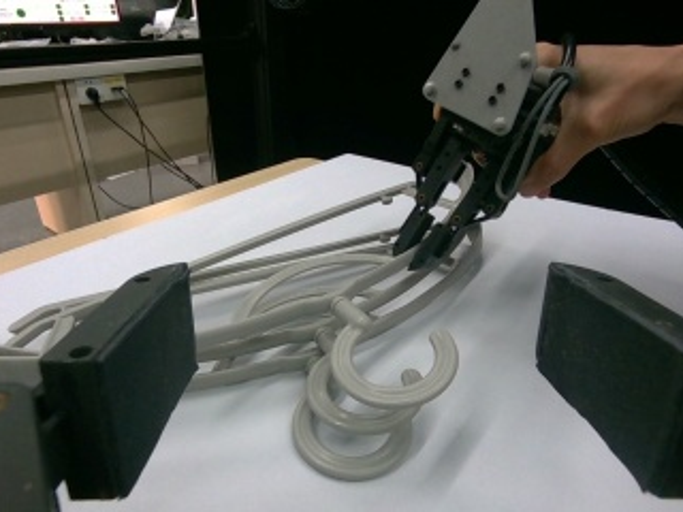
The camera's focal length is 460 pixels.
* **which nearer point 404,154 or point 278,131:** point 404,154
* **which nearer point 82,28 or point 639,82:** point 639,82
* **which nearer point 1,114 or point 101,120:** point 1,114
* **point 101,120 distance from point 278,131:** 64 cm
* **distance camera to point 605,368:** 8 cm
